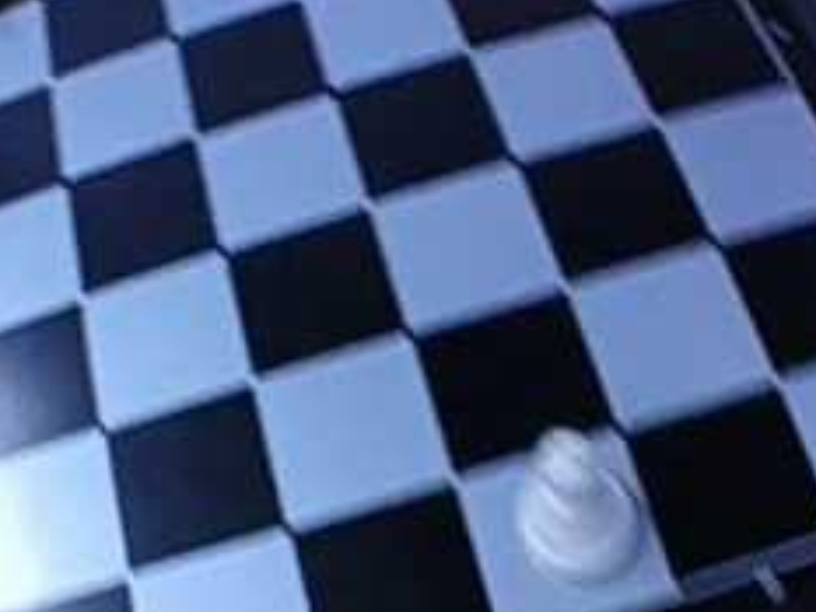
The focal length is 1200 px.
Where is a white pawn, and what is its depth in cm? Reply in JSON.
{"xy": [579, 529], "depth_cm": 20.3}
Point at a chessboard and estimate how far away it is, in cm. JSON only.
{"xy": [173, 239], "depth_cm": 25.0}
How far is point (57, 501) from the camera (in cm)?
23.1
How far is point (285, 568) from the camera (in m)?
0.217
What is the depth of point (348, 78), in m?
0.258
